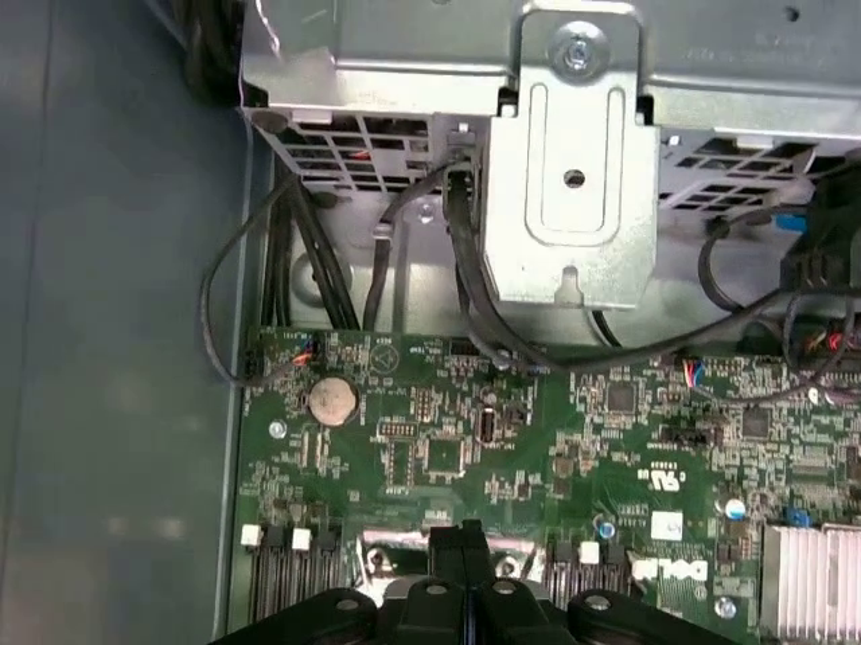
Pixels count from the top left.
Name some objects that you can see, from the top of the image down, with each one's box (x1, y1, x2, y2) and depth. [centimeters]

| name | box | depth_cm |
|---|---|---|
| black cable | [171, 0, 239, 106] | 16.3 |
| silver metal bracket | [483, 1, 659, 308] | 15.3 |
| black plastic connector | [780, 165, 861, 290] | 16.5 |
| black cable | [362, 167, 448, 332] | 24.6 |
| black cable | [445, 173, 783, 372] | 16.0 |
| black cable | [199, 176, 297, 387] | 21.3 |
| black cable | [288, 177, 348, 329] | 24.1 |
| black cable | [292, 181, 359, 331] | 24.0 |
| black cable | [270, 202, 293, 327] | 24.7 |
| black cable | [698, 206, 800, 312] | 21.5 |
| black cable | [258, 210, 281, 327] | 24.2 |
| black cable | [782, 296, 861, 403] | 22.5 |
| black cable | [591, 310, 623, 348] | 23.2 |
| green circuit board | [230, 329, 861, 644] | 22.7 |
| silver heat sink | [761, 527, 861, 642] | 21.5 |

